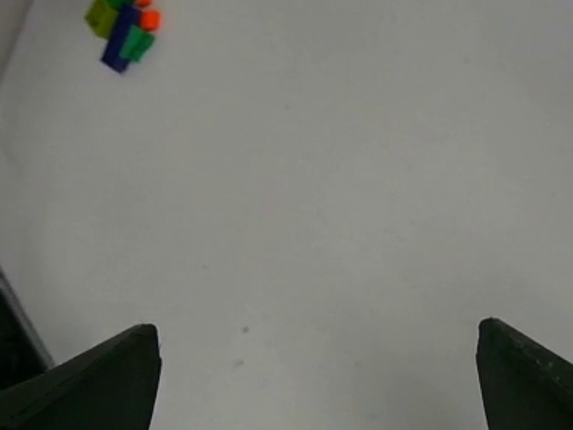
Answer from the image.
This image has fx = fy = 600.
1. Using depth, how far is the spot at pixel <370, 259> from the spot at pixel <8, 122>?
55.8cm
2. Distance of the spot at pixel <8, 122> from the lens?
76.8cm
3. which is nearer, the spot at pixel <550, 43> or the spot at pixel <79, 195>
the spot at pixel <550, 43>
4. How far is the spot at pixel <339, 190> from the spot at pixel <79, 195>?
33.5cm
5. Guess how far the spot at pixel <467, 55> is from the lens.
36.9cm
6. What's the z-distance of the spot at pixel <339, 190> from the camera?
42.0cm
